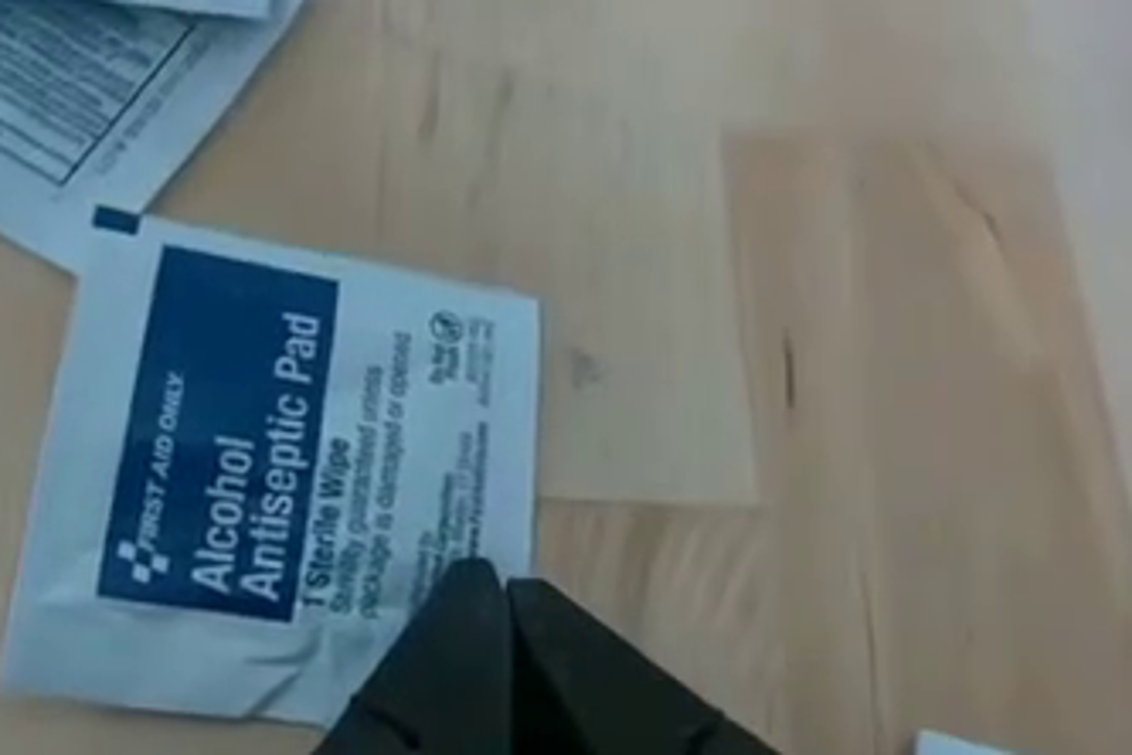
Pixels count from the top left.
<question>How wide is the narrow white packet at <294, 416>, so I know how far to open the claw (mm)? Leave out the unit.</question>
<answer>54</answer>
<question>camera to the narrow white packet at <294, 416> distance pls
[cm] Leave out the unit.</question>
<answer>12.2</answer>
